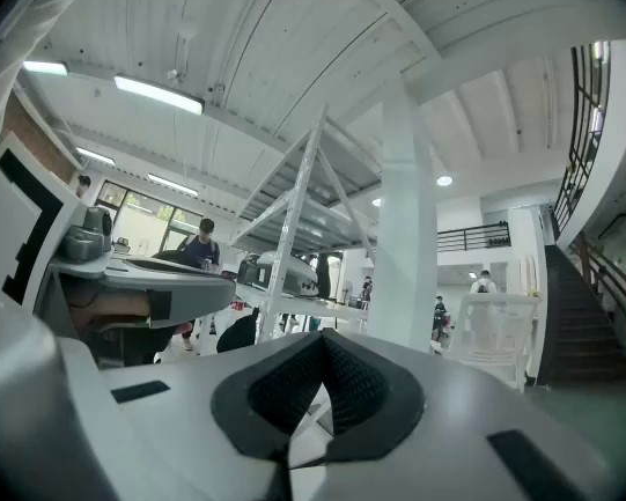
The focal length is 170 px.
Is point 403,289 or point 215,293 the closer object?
point 215,293

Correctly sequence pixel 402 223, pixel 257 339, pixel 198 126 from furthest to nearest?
pixel 198 126 → pixel 402 223 → pixel 257 339

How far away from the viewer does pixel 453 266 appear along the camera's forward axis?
14.980 feet

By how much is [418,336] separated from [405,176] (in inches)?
28.59

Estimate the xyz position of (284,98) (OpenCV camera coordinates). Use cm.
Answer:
(-32.2, -158.7, 147.5)

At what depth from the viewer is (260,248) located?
5.557 feet

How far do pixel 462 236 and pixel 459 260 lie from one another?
798mm

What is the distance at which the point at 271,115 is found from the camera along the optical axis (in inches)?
66.94

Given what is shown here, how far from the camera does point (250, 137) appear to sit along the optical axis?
185.3cm

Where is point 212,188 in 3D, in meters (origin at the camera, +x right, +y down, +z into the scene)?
(-2.158, -1.314, 3.344)

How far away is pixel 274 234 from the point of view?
1.274 meters

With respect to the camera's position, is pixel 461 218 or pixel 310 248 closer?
pixel 310 248

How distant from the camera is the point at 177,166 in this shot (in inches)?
110.82

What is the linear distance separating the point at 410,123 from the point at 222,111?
2.079 m

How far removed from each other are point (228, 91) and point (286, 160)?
1452mm

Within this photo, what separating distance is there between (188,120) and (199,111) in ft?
2.905

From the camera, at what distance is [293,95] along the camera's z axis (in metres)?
1.427

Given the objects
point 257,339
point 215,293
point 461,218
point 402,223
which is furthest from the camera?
point 461,218

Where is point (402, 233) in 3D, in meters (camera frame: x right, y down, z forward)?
(0.387, -0.074, 0.705)

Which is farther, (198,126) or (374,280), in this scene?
(198,126)

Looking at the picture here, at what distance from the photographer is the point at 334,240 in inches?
44.95

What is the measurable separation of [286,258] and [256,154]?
2527 millimetres

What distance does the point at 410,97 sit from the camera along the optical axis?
3.006 ft
